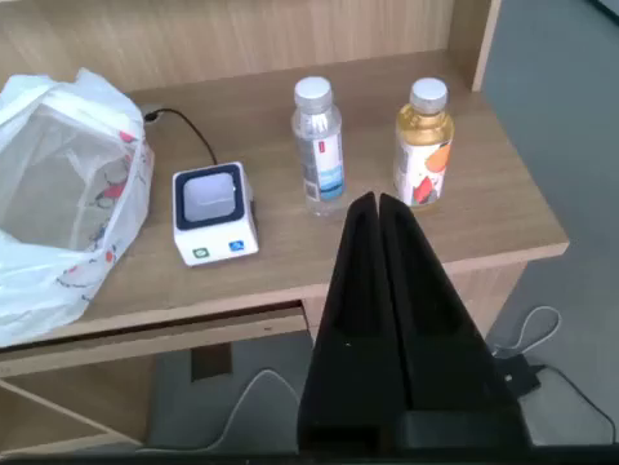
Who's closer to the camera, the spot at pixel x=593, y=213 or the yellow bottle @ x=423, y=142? The nearer one is the yellow bottle @ x=423, y=142.
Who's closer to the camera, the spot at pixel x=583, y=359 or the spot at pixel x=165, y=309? The nearer one is the spot at pixel x=165, y=309.
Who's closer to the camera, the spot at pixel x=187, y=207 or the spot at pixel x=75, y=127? The nearer one is the spot at pixel x=187, y=207.
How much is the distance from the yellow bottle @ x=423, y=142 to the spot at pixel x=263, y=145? About 292 mm.
